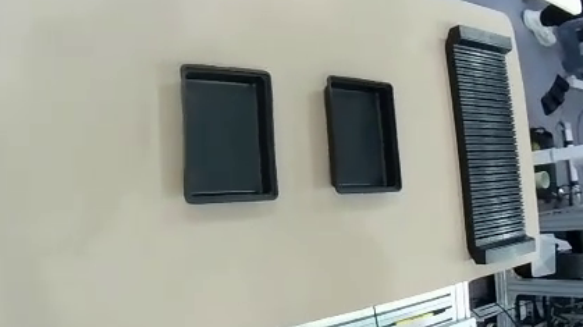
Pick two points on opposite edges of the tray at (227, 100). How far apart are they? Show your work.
Actual span ≈ 12.9 cm
Edge pixels: (184, 135), (273, 132)
Span in the image = sqrt((273 - 184)^2 + (135 - 132)^2) = 89 px
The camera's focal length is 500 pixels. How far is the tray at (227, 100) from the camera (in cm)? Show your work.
Depth = focal length * actual span / span in the image = 500 * 12.9 / 89 = 72.5 cm
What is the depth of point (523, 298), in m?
2.172
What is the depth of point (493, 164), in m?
1.001
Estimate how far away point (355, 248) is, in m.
0.824
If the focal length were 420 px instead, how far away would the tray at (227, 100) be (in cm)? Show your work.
Depth = focal length * actual span / span in the image = 420 * 12.9 / 89 = 60.9 cm
